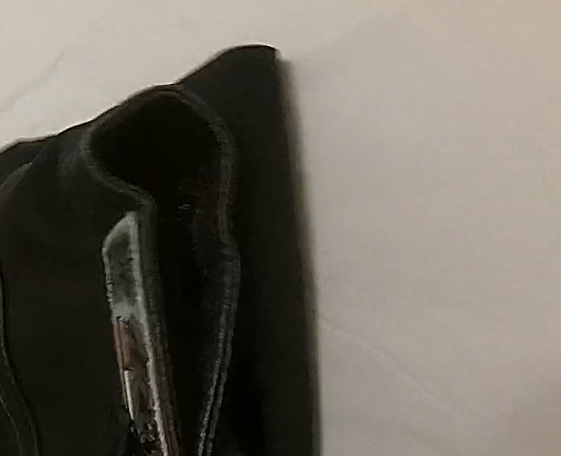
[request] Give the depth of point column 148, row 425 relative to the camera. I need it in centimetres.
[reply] 10.4 centimetres.
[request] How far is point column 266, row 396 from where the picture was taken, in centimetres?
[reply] 12.9 centimetres.
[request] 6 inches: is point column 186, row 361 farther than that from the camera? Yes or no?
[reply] No.
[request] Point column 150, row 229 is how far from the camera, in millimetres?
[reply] 115 millimetres.
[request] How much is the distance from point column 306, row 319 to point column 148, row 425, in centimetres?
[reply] 5.3 centimetres.
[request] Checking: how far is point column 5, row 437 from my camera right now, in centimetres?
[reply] 14.9 centimetres.
